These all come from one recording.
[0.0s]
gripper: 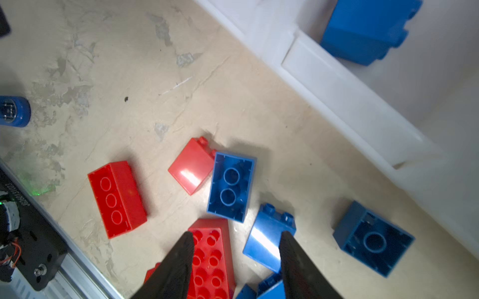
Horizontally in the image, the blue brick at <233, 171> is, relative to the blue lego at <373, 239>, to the left.
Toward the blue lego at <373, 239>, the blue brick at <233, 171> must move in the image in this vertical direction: down.
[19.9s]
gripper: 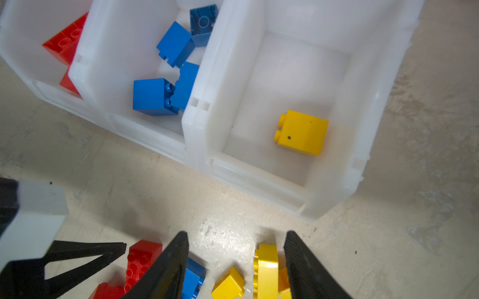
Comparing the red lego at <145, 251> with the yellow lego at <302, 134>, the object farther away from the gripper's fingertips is the red lego.
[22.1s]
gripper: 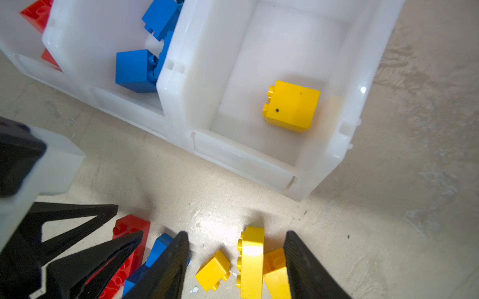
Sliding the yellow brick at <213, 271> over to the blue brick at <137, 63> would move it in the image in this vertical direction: up.
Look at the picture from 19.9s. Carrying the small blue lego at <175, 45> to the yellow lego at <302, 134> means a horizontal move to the right in the frame.
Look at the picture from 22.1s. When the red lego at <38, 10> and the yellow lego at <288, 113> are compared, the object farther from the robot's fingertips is the red lego.
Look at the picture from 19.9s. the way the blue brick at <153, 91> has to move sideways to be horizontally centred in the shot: right.
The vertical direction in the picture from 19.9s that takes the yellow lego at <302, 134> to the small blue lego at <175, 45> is up.
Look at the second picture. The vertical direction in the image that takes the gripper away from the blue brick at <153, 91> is down.
